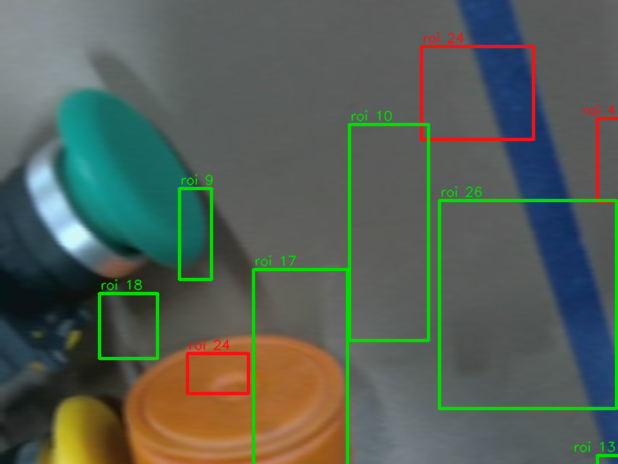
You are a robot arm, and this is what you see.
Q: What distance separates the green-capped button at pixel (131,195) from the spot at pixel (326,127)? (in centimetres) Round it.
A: ~5 centimetres.
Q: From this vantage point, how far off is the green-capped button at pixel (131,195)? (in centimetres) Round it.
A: ~12 centimetres.
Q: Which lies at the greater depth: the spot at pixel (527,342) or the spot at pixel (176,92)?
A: The spot at pixel (527,342).
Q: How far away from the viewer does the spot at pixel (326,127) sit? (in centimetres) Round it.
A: ~15 centimetres.
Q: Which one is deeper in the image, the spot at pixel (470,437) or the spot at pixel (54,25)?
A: The spot at pixel (470,437).
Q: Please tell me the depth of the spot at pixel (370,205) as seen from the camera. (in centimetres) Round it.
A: ~16 centimetres.
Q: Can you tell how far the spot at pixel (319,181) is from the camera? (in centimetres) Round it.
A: ~15 centimetres.
